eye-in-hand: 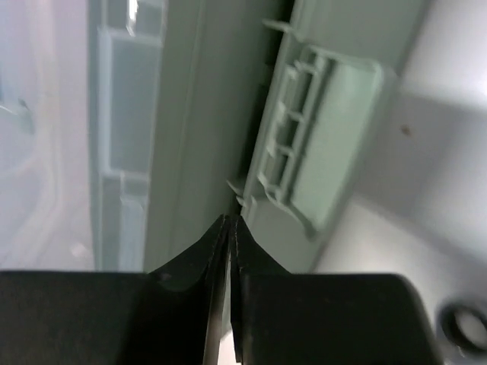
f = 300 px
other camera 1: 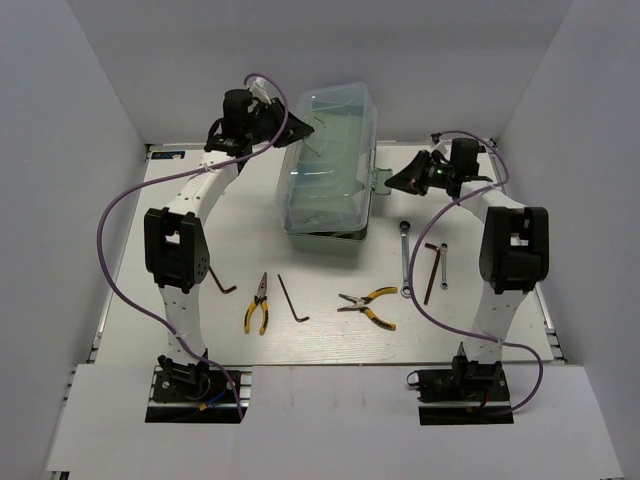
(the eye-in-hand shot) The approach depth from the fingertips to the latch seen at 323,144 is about 3.2 cm.
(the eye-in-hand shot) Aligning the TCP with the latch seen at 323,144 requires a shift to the right.
